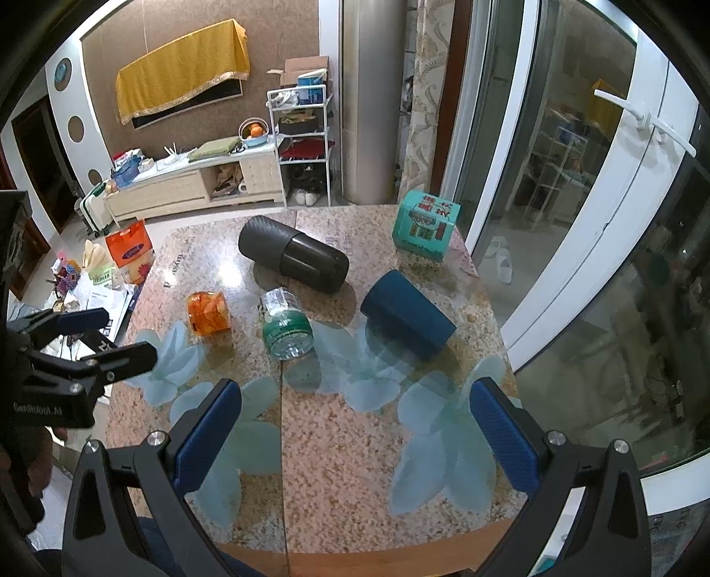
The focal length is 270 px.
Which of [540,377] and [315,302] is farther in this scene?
[540,377]

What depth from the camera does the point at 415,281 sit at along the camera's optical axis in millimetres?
443

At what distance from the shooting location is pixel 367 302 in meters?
0.350

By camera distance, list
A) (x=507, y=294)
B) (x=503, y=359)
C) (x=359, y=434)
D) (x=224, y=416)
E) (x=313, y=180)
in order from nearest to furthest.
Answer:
(x=224, y=416), (x=359, y=434), (x=503, y=359), (x=507, y=294), (x=313, y=180)

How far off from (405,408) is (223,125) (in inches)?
85.55

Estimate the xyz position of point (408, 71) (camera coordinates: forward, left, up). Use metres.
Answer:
(1.169, -0.301, 1.369)

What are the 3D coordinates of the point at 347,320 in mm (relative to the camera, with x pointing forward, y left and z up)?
(399, 15, -28)

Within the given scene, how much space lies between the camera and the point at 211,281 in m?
0.440

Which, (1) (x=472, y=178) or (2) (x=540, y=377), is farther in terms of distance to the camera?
(1) (x=472, y=178)

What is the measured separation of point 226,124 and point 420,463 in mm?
2228

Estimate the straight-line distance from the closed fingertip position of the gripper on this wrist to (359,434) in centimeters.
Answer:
21.6

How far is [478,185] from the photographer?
1558 millimetres

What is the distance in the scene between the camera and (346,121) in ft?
4.421

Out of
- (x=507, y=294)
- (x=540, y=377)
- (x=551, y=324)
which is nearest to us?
(x=551, y=324)

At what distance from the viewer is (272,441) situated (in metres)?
0.296

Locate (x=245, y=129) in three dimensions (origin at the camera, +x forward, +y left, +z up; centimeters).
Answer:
(146.6, 75.9, 116.6)

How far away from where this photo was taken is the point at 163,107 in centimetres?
124.4

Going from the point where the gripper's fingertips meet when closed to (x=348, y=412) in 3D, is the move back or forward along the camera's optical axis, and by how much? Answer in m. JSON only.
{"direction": "forward", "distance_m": 0.192}

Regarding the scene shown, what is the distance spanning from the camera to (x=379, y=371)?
35.3cm

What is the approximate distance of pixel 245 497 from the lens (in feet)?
0.818

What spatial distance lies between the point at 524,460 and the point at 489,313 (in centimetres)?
38.0

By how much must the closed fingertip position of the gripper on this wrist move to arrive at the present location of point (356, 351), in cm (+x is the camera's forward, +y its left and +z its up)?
(24.2, 0.3, -3.2)

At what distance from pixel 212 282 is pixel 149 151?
2.278 m

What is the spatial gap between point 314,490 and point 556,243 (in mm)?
2237

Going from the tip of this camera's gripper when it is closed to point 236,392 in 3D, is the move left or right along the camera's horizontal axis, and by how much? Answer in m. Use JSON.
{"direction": "left", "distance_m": 0.053}

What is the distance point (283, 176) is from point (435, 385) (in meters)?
1.680
